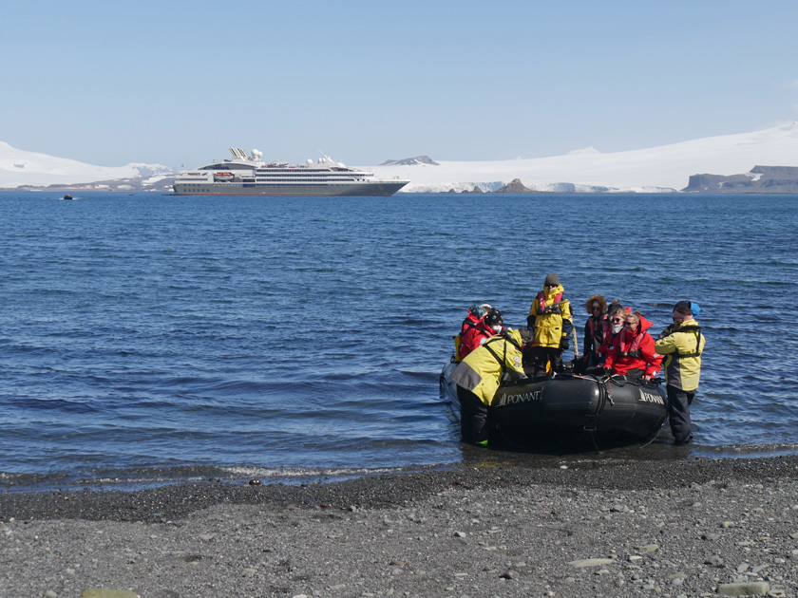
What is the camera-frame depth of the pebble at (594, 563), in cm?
562.9
